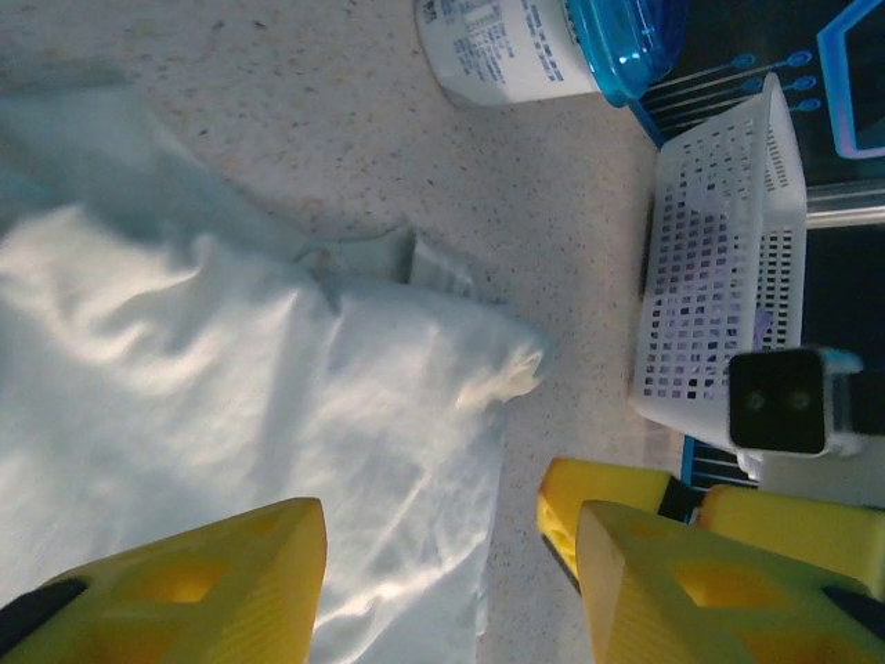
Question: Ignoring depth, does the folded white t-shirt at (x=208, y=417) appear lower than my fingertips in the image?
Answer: No.

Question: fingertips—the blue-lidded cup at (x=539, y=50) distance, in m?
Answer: The blue-lidded cup at (x=539, y=50) sits 0.214 meters from the gripper's fingertips.

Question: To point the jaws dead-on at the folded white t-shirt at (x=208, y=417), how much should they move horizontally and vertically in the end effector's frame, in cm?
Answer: The in-plane displacement from the gripper axis to the folded white t-shirt at (x=208, y=417) amounts to 7.7 centimeters to the left and 2.8 centimeters down.

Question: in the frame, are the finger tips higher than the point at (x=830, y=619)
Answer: Yes.

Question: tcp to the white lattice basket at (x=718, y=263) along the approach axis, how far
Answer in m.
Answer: Measured along the approach axis, the fingertips are short of the white lattice basket at (x=718, y=263) by 0.366 meters.

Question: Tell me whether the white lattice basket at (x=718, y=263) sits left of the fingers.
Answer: No.

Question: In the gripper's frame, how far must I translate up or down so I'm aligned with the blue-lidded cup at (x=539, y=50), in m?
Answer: In gripper coordinates, the vertical correction needed to align with the blue-lidded cup at (x=539, y=50) is 0.076 meters up.

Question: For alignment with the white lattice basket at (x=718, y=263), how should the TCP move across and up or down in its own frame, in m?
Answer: Aligning the claw with the white lattice basket at (x=718, y=263) in the gripper's own frame takes 0.225 meters to the right and 0.082 meters down.

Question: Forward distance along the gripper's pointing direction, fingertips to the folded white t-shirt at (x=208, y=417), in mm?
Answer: Moving straight along its axis, the tool tip reaches the level of the folded white t-shirt at (x=208, y=417) after 70 millimeters.

